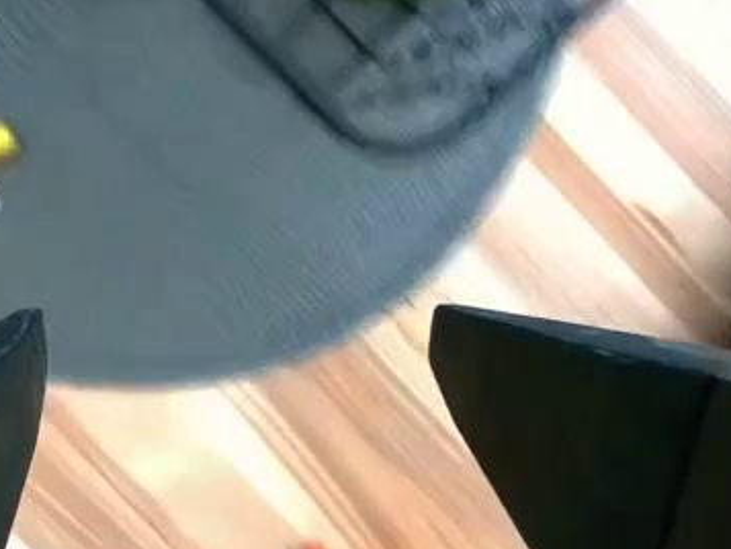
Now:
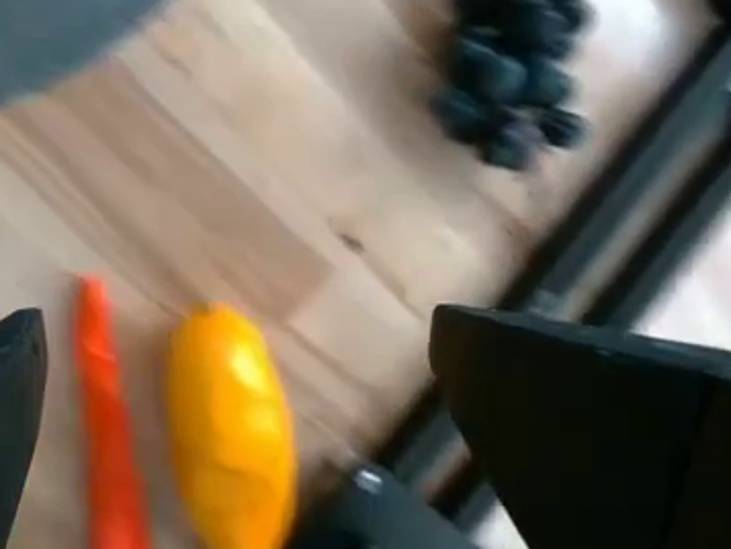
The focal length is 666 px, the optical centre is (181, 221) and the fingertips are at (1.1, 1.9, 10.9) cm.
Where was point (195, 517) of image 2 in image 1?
out of view
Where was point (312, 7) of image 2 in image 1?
[571, 299]
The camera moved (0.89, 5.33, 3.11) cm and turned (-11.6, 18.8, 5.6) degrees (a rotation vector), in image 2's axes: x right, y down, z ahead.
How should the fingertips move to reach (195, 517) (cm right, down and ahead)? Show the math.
Same point in image 1: out of view, so can't triangulate
Depth by eye ≈ 27.2 cm
Right of the camera = (x − centre x) × depth ÷ focal length = (195 − 181) × 27.2 ÷ 666 = 0.6 cm
Down from the camera = (y − centre y) × depth ÷ focal length = (517 − 221) × 27.2 ÷ 666 = 12.1 cm
Offset = (right, down, depth) − fingertips = (0.6, 12.1, 27.2) − (1.1, 1.9, 10.9) = (-0.5, 10.2, 16.3) cm
Would closing now pinch that exact spot? no
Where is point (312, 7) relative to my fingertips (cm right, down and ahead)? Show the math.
Same point in image 1: (571, 299)
Lens distortion: small
Corrected for the turn = (571, 299) rotated by (11.6, -18.8, -5.6) degrees = (316, 137)
Shift in y = 137 − 7 = 130 px
Pixels from centre = 137 − 221 = -84 px
Depth = (focal length × move down − pixels from centre × move ahead) ÷ shift = (666 × 5.33 − (-84) × 3.11) ÷ 130 = (3549.78 − (-261.24)) ÷ 130 = 3811.02 ÷ 130 = 29.3 cm
Right of the camera = (x − centre x) × depth ÷ focal length = (312 − 181) × 29.3 ÷ 666 = 5.8 cm
Down from the camera = (y − centre y) × depth ÷ focal length = (7 − 221) × 29.3 ÷ 666 = -9.4 cm
Offset = (right, down, depth) − fingertips = (5.8, -9.4, 29.3) − (1.1, 1.9, 10.9) = (4.7, -11.3, 18.4) cm
Would closing now pinch that exact spot? no
